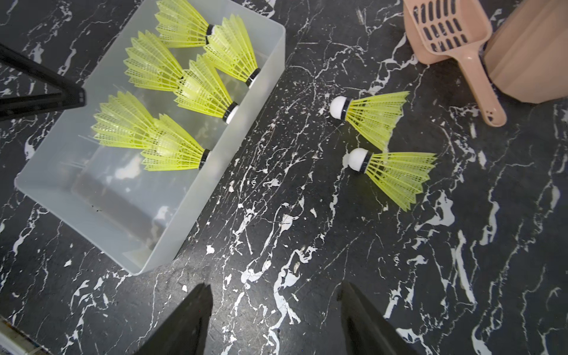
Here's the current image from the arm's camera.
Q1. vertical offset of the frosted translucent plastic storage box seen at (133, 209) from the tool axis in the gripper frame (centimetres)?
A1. You'd move 5.8 centimetres down.

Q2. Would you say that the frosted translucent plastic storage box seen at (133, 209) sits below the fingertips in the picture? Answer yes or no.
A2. No.

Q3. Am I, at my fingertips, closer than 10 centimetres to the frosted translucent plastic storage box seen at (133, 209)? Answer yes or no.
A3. No.

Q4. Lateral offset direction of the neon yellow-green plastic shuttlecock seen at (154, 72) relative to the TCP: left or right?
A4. Left, I think.

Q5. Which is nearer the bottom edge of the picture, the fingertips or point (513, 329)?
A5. Point (513, 329) is closer to the bottom edge than the fingertips.

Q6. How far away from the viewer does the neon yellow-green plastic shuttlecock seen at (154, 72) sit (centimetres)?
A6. About 23.3 centimetres from the camera.

